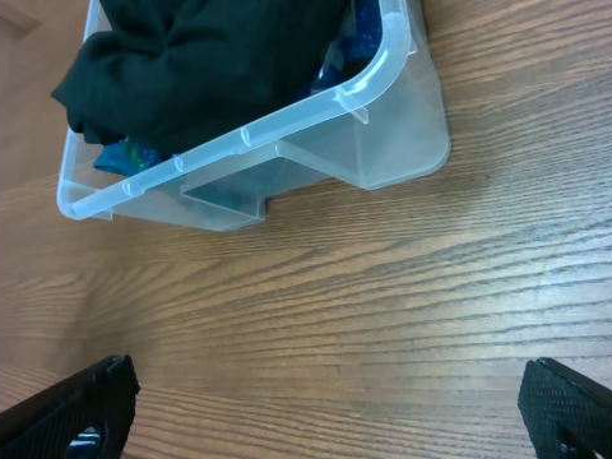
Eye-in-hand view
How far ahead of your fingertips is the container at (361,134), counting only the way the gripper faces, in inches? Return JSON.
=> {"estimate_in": 6.7}
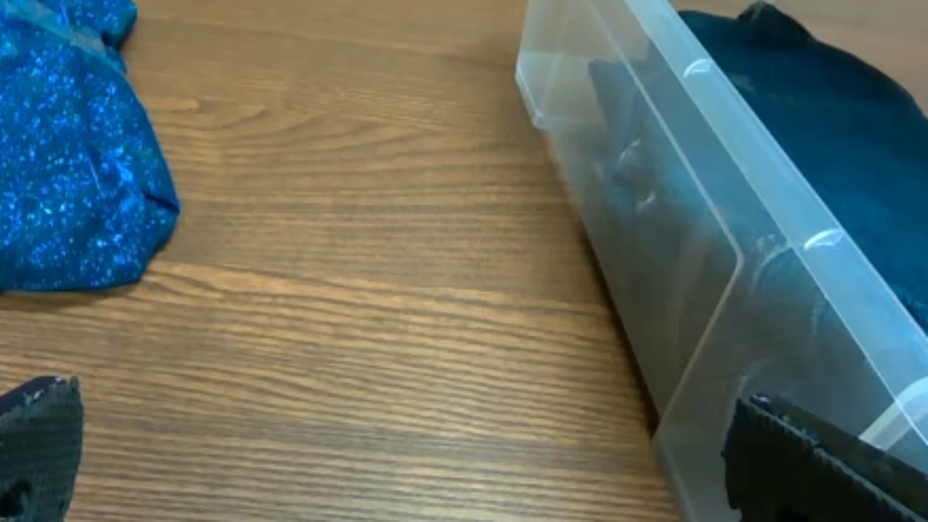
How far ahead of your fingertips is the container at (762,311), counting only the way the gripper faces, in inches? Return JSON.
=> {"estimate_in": 3.6}
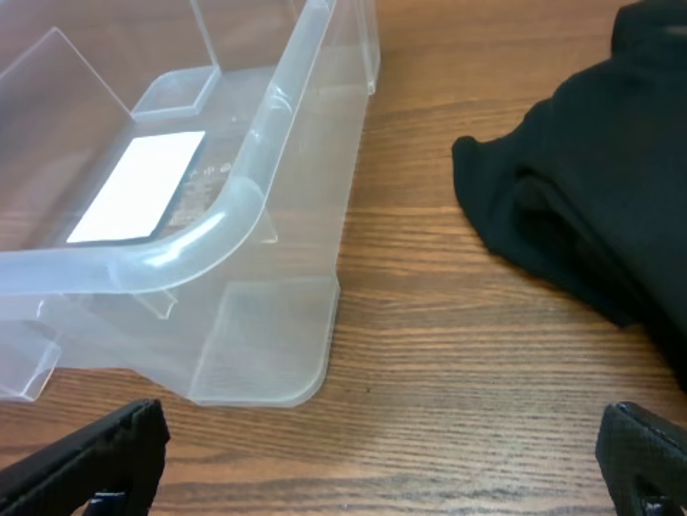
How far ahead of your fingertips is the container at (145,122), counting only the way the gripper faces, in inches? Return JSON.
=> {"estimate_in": 14.8}
